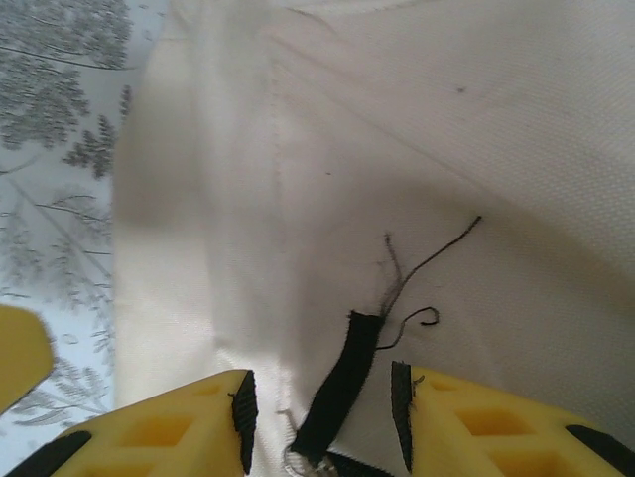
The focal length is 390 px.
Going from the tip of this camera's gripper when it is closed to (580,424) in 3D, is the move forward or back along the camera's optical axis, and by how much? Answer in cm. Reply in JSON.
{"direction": "back", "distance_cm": 3.0}

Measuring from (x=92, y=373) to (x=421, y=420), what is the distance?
0.181 metres

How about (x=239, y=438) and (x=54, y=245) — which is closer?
(x=239, y=438)

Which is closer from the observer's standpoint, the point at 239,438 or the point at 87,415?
the point at 239,438

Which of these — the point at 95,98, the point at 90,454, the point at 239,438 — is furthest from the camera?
the point at 95,98

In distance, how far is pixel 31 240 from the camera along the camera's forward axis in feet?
0.674

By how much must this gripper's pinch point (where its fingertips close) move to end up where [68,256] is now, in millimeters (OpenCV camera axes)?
(-133, -26, 109)

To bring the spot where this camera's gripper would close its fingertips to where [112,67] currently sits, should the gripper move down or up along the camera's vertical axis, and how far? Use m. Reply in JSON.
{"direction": "up", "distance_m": 0.132}

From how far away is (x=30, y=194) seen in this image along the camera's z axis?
8.26 inches

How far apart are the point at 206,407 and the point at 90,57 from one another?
22.7 cm

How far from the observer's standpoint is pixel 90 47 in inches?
8.62

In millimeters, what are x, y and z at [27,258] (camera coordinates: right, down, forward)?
(-156, 11, 204)

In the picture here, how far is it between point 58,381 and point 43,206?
92mm

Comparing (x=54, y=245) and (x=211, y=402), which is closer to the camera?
(x=211, y=402)

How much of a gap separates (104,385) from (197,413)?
153mm

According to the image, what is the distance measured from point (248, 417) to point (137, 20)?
228 millimetres

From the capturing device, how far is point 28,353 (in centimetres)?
8.2

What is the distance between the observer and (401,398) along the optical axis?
86 mm

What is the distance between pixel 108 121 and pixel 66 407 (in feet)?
0.491

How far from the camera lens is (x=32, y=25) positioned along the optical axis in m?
0.225

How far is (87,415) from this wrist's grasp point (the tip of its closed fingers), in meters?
0.159

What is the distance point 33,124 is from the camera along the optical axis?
0.708ft

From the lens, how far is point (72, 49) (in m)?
0.220

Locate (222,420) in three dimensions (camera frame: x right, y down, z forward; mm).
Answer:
(-17, 32, 68)

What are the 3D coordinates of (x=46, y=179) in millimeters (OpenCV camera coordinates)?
(-150, -32, 210)

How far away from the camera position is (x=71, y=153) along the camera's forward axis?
0.690 feet

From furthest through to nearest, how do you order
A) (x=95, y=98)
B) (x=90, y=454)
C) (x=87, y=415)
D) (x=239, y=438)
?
1. (x=95, y=98)
2. (x=87, y=415)
3. (x=239, y=438)
4. (x=90, y=454)
